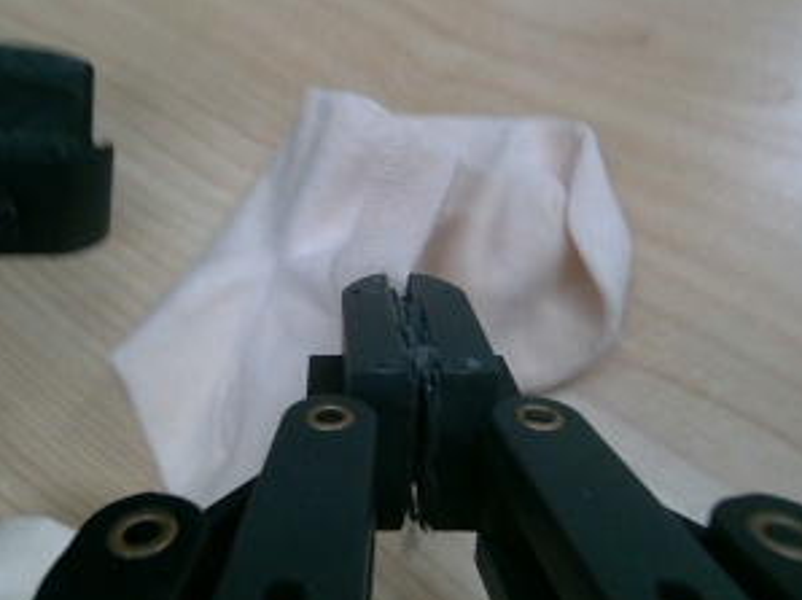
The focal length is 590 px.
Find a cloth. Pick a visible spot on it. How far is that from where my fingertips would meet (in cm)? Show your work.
Where the fingertips would meet: at (397, 326), depth ~ 11.2 cm
Cloth: at (453, 197), depth ~ 14.4 cm
Ahead = object depth - fingertip depth = 14.4 - 11.2 = 3.2 cm
Right of the fingertips ~ 1.6 cm
Down from the fingertips ~ -3.0 cm
Total distance = sqrt(ahead**2 + right**2 + down**2) = sqrt(3.2**2 + 1.6**2 + (-3.0)**2) = 4.7 cm
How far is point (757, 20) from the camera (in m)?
0.175
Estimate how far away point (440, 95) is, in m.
0.175
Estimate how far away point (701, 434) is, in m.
0.123
